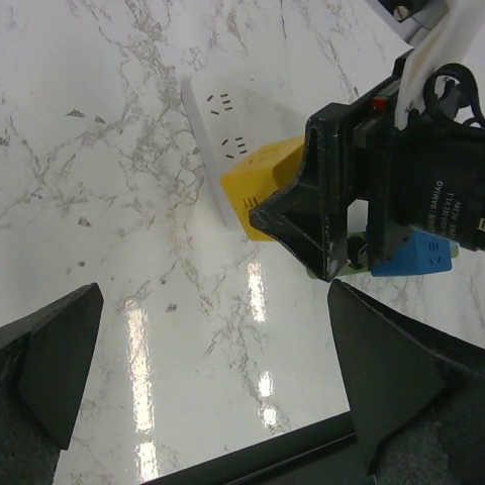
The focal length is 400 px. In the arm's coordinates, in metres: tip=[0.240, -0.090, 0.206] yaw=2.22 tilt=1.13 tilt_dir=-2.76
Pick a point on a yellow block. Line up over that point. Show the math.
Yellow block: pixel (269, 169)
Spot straight below the gripper: (100, 305)
Gap right in the picture ≈ 0.076 m
Gap up in the picture ≈ 0.084 m
Picture right, in the arm's axes = (cos(yaw), sin(yaw)) = (cos(2.22), sin(2.22)) = (-0.605, 0.797)
Picture up, in the arm's axes = (-sin(yaw), cos(yaw)) = (-0.797, -0.605)
Move = gap right * picture right + gap up * picture up = 0.076 * (-0.605, 0.797) + 0.084 * (-0.797, -0.605) = (-0.113, 0.010) m
Target = tip + move = (0.240, -0.090) + (-0.113, 0.010) = (0.127, -0.080) m
Distance to move = sqrt((-0.113)^2 + 0.010^2) = 0.113 m
Lined up before the move (within 0.02 m)? 0.113 >= 0.02, so no
